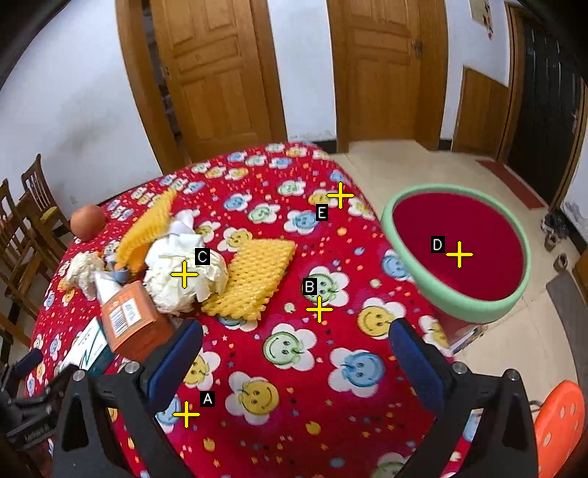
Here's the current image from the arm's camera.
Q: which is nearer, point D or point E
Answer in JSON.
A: {"answer": "point E"}
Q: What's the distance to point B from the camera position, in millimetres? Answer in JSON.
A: {"answer_mm": 171}
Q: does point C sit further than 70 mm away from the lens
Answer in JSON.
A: {"answer": true}
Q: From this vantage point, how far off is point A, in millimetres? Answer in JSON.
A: {"answer_mm": 119}
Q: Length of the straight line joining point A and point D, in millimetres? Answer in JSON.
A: {"answer_mm": 490}
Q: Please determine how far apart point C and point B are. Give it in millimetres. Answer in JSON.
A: {"answer_mm": 105}
